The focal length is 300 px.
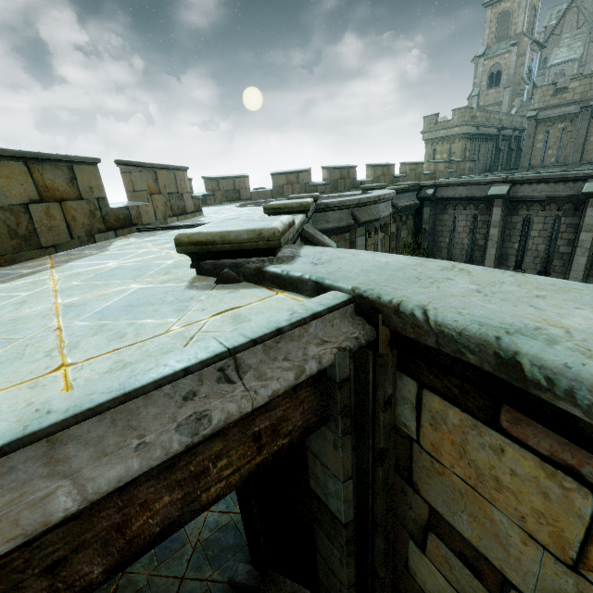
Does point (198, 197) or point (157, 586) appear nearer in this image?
point (157, 586)

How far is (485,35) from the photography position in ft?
137

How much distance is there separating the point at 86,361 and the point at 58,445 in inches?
22.5

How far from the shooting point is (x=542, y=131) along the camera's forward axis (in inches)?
923

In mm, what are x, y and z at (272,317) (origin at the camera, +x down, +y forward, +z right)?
(103, 1460, -116)

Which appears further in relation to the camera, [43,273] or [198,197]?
[198,197]

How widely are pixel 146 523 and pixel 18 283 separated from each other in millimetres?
3062

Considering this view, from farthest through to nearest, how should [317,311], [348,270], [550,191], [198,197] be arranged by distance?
[550,191], [198,197], [348,270], [317,311]

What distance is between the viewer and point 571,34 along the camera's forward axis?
2207 inches

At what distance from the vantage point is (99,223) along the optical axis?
5.53m

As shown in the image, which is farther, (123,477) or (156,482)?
(156,482)

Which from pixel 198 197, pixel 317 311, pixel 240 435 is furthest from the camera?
pixel 198 197

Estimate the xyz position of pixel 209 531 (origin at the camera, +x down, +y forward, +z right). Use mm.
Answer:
(3834, 4840, -1414)

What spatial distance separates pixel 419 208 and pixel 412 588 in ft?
57.7

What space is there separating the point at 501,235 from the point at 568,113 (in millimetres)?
16965

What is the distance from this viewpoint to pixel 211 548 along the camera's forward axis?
461cm

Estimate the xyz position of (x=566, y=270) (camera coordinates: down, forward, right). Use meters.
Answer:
(-1.10, 12.31, 11.22)

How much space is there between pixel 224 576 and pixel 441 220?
55.7 ft

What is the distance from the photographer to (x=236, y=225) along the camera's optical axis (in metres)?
2.69

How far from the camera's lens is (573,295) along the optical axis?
1319mm

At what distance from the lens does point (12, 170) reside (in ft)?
13.3

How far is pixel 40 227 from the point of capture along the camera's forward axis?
441 cm

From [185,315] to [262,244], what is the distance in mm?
916
